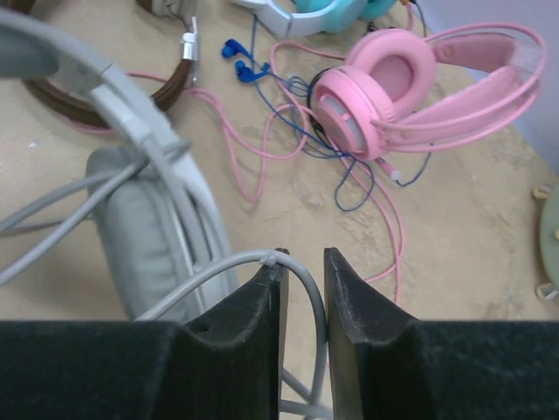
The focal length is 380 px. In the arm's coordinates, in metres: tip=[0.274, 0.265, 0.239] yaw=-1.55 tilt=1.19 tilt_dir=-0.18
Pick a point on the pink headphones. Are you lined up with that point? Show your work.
Pink headphones: pixel (371, 92)
Where the gripper would land if lowered vertically: (200, 287)
Offset right in the image ≈ 0.124 m
Offset up in the image ≈ 0.173 m
Image right, in the arm's axes = (cos(yaw), sin(yaw)) = (cos(-1.55), sin(-1.55)) = (0.021, -1.000)
Image up, in the arm's axes = (-sin(yaw), cos(yaw)) = (1.000, 0.021)
Move = offset right × image right + offset up × image up = 0.124 × (0.021, -1.000) + 0.173 × (1.000, 0.021) = (0.176, -0.120) m
New position = tip + move = (0.274, 0.265) + (0.176, -0.120) = (0.450, 0.145) m
Distance to move = √(0.176² + (-0.120)²) = 0.213 m
Lined up (within 0.02 m)? 0.213 ≥ 0.02, so no
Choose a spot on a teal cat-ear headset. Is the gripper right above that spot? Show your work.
Teal cat-ear headset: pixel (329, 17)
Where the gripper would land if lowered vertically: (200, 287)
Offset right in the image ≈ 0.110 m
Offset up in the image ≈ 0.294 m
Image right, in the arm's axes = (cos(yaw), sin(yaw)) = (cos(-1.55), sin(-1.55)) = (0.021, -1.000)
Image up, in the arm's axes = (-sin(yaw), cos(yaw)) = (1.000, 0.021)
Move = offset right × image right + offset up × image up = 0.110 × (0.021, -1.000) + 0.294 × (1.000, 0.021) = (0.296, -0.104) m
New position = tip + move = (0.274, 0.265) + (0.296, -0.104) = (0.570, 0.161) m
Distance to move = √(0.296² + (-0.104)²) = 0.314 m
Lined up (within 0.02 m)? 0.314 ≥ 0.02, so no
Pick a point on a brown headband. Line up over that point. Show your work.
Brown headband: pixel (75, 108)
Where the gripper would land if lowered vertically: (200, 287)
Offset right in the image ≈ -0.115 m
Offset up in the image ≈ 0.136 m
Image right, in the arm's axes = (cos(yaw), sin(yaw)) = (cos(-1.55), sin(-1.55)) = (0.021, -1.000)
Image up, in the arm's axes = (-sin(yaw), cos(yaw)) = (1.000, 0.021)
Move = offset right × image right + offset up × image up = -0.115 × (0.021, -1.000) + 0.136 × (1.000, 0.021) = (0.134, 0.118) m
New position = tip + move = (0.274, 0.265) + (0.134, 0.118) = (0.408, 0.383) m
Distance to move = √(0.134² + 0.118²) = 0.179 m
Lined up before the move (within 0.02 m)? 0.179 ≥ 0.02, so no
